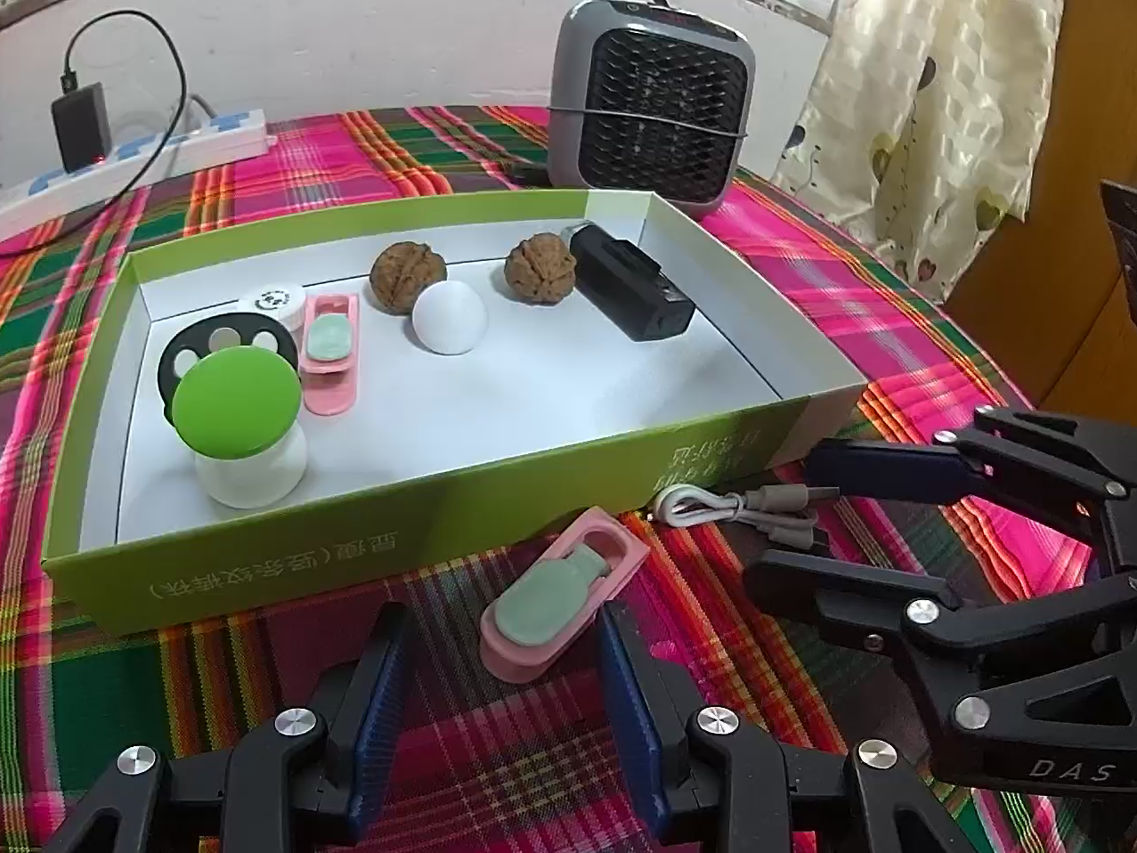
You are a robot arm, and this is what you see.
<question>If the white power strip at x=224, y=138 were shoved straight toward the white ball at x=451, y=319, which way would it slide in the camera's view, right or left?</question>
<answer>right</answer>
<question>If the image were flipped so that left becomes right, which side of the white power strip would the white ball be on, right or left?</question>
<answer>left</answer>
